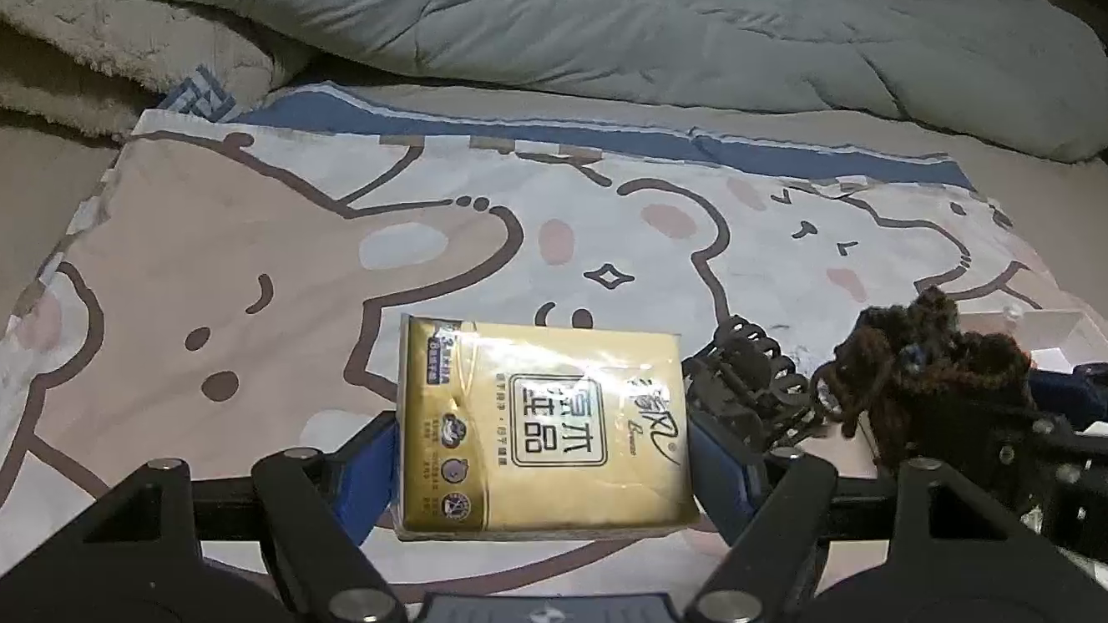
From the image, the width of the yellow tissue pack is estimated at 6 centimeters.
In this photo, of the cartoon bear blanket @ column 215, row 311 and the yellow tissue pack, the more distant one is the cartoon bear blanket.
